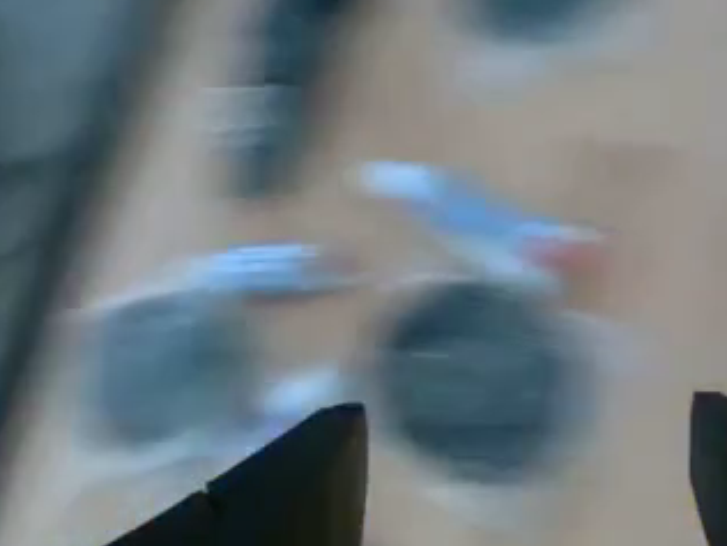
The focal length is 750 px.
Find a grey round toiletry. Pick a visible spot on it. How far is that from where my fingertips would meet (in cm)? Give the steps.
Where the fingertips would meet: pixel (523, 419), depth ≈ 11.0 cm
Grey round toiletry: pixel (477, 360), depth ≈ 31.9 cm
Forward = object depth - fingertip depth = 31.9 - 11.0 = 20.9 cm
Right of the fingertips ≈ 0.0 cm
Down from the fingertips ≈ 1.2 cm
Straight-line distance = √(forward² + right² + down²) = √(20.9² + 0.0² + 1.2²) = 20.9 cm
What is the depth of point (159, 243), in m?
0.435
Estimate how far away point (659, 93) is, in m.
0.321
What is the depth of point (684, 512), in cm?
26.5
